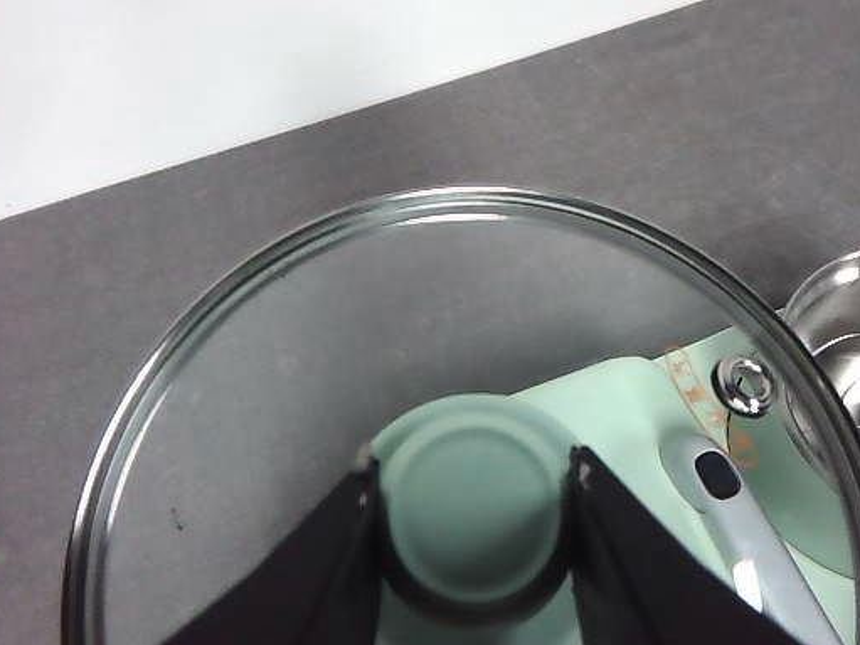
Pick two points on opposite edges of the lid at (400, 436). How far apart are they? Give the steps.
Actual size ≈ 14.6 cm
Edge pixels: (103, 438), (852, 434)
Apparent size = sqrt((852 - 103)^2 + (438 - 434)^2) = 749 px
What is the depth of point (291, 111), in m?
0.622
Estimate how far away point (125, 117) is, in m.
0.566
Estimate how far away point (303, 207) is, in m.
0.600
